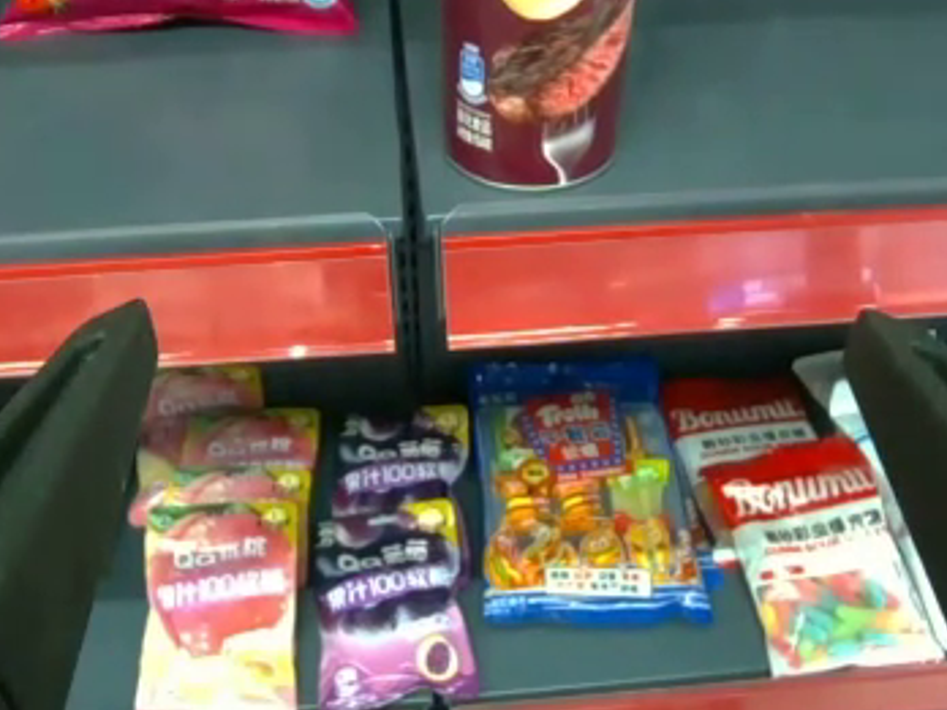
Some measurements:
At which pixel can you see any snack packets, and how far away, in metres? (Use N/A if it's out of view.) (575, 501), 0.68 m
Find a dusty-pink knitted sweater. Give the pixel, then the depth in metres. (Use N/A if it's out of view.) N/A
